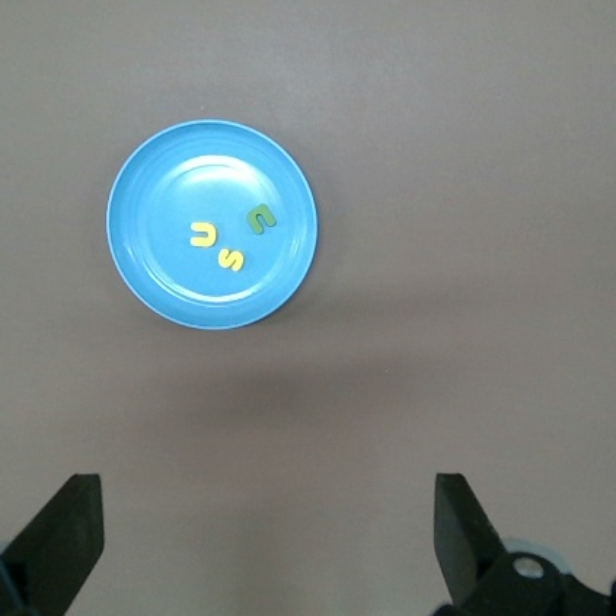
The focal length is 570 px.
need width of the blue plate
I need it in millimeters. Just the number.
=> 197
